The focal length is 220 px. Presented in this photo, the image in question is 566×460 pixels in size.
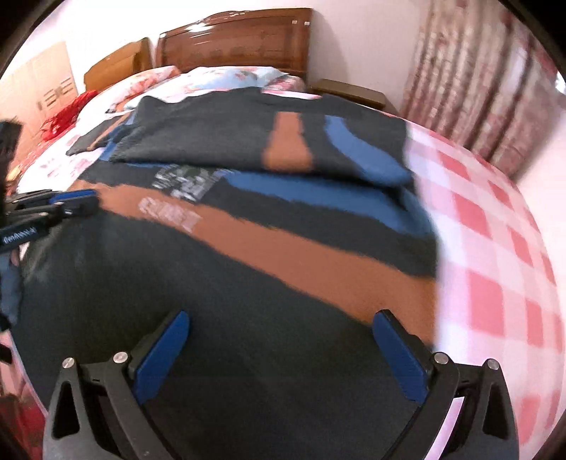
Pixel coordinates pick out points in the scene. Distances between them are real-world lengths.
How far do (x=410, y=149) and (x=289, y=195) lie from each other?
19.3 cm

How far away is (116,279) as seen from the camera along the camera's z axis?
0.11 meters

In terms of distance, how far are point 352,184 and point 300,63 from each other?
4.930 ft

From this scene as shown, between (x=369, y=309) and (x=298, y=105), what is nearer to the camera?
(x=369, y=309)

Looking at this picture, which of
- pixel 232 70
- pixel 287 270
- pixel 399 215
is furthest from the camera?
pixel 232 70

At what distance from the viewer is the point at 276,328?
10.0cm

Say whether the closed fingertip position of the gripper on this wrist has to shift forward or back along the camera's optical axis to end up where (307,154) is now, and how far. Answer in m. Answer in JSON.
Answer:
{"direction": "forward", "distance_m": 0.031}

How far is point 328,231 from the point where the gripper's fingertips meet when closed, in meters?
0.05

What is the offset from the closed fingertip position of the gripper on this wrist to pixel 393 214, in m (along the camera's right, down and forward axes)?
(0.079, -0.059, 0.010)

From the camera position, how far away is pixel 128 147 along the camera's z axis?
0.20 m

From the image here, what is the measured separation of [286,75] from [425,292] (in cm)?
151.6

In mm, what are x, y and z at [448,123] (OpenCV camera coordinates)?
(522, -387, 449)

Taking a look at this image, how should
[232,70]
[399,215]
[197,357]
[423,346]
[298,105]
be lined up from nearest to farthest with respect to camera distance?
[423,346], [197,357], [399,215], [298,105], [232,70]

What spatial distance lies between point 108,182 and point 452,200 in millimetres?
366

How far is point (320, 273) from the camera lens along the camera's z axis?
0.12 m

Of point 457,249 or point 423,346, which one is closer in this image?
point 423,346

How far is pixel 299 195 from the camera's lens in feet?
0.49

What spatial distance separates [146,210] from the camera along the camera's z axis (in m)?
0.14

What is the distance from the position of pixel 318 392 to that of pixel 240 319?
0.05 m

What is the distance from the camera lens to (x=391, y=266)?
0.12m

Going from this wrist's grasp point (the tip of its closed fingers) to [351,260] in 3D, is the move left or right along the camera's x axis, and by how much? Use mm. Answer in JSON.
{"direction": "right", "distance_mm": 39}

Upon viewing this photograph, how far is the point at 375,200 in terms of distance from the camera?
148 mm

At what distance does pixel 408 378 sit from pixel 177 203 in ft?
0.57

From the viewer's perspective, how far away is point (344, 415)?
0.07 m

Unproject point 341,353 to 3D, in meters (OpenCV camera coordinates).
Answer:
(0.028, 0.051, 0.093)

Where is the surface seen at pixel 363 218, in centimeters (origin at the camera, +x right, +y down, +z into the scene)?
(5.5, -1.9, 13.8)
